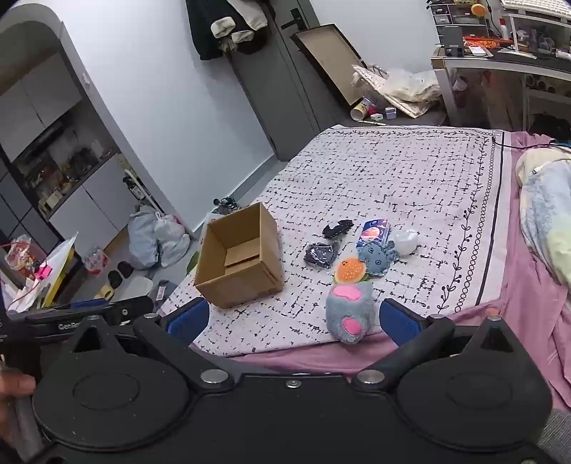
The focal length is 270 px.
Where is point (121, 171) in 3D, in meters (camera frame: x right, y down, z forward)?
(-1.668, -0.615, 2.150)

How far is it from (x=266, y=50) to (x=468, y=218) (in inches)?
60.22

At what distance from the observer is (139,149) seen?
1272 mm

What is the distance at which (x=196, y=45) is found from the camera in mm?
1241

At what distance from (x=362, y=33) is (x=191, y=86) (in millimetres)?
1063

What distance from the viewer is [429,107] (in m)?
0.87

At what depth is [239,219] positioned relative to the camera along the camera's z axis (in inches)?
24.84

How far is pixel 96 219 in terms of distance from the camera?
80.68 inches

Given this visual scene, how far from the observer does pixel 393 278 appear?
16.60 inches

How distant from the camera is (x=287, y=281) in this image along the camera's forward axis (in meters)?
0.53

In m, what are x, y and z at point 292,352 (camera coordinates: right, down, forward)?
(-0.002, 0.188, 0.397)

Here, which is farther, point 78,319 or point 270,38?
point 270,38

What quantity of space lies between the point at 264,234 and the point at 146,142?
1.21 metres

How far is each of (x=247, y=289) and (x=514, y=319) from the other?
1.539ft

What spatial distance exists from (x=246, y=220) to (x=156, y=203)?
1323 mm

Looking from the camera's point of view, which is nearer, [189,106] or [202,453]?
[202,453]

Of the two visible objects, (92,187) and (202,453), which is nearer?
(202,453)

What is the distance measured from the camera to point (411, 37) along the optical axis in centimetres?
86.9

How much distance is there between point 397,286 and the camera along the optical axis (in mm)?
408

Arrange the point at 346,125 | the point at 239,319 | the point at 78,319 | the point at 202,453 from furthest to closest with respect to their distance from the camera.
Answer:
the point at 346,125 → the point at 239,319 → the point at 78,319 → the point at 202,453

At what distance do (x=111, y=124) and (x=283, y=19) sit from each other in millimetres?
1139

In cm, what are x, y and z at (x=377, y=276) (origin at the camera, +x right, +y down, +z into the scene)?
(14.3, 7.1, 43.8)

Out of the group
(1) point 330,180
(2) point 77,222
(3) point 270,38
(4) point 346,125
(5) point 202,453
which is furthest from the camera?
(2) point 77,222
